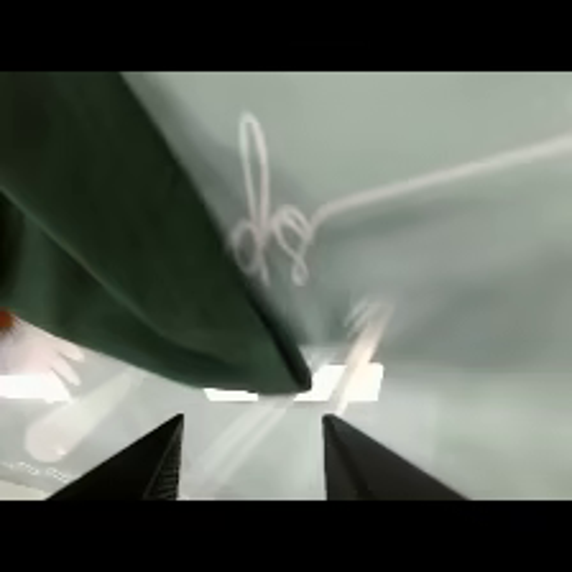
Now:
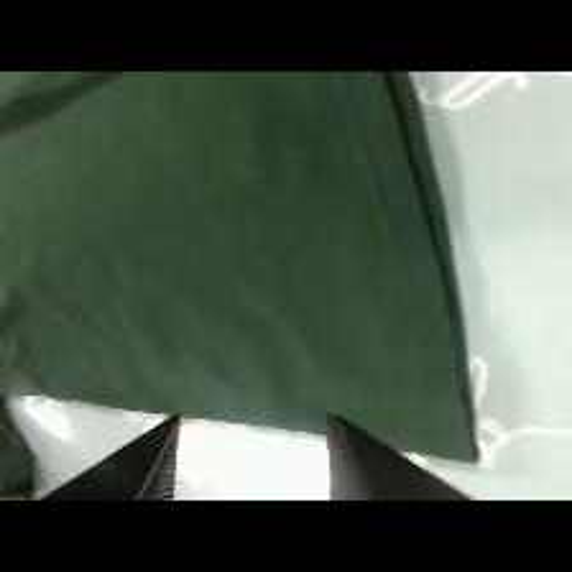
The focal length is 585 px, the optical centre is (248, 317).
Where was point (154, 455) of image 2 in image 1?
on the gripper
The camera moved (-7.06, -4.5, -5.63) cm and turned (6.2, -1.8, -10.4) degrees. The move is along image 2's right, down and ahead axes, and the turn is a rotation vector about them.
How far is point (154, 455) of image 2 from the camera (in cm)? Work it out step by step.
Match in image 1: it moves with the camera, so can't triangulate
Depth by eye ≈ 15.7 cm
